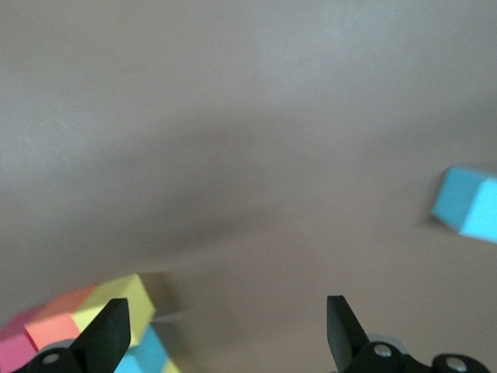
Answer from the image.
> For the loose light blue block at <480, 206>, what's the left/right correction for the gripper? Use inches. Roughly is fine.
9 right
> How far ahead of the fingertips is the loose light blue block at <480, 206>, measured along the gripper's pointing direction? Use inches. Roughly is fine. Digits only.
6
